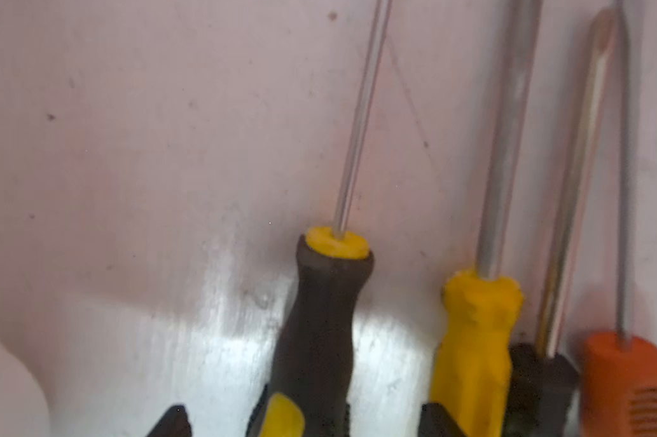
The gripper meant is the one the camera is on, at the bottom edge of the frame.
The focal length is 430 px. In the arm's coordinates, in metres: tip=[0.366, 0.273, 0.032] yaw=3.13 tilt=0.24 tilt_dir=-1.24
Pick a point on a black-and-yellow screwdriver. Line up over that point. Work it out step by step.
Black-and-yellow screwdriver: at (310, 383)
Spot straight below the gripper: (316, 427)
Offset right in the picture ≈ -0.001 m
Offset up in the picture ≈ 0.011 m
Picture right, in the arm's axes = (cos(yaw), sin(yaw)) = (cos(3.13), sin(3.13)) = (-1.000, 0.012)
Picture up, in the arm's axes = (-sin(yaw), cos(yaw)) = (-0.012, -1.000)
Move = offset right × picture right + offset up × picture up = -0.001 × (-1.000, 0.012) + 0.011 × (-0.012, -1.000) = (0.001, -0.011) m
Goal = tip + move = (0.366, 0.273) + (0.001, -0.011) = (0.367, 0.262) m
Distance to move = √(0.001² + (-0.011)²) = 0.011 m
Lined up already (within 0.02 m)? 0.011 < 0.02, so yes
